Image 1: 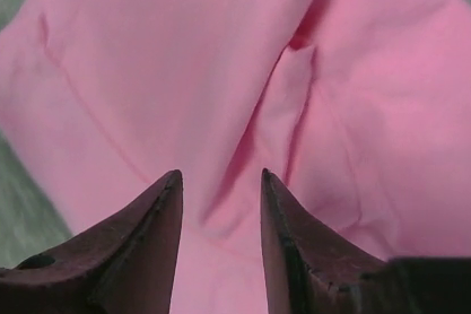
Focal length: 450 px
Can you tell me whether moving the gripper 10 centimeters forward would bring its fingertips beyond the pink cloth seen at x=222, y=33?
Yep

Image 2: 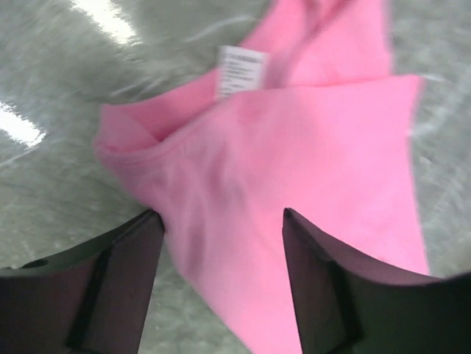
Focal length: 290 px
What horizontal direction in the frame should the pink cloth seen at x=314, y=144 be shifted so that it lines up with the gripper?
Left

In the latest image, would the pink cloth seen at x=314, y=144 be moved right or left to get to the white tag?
Left

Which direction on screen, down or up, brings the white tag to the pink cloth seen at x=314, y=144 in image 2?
Down

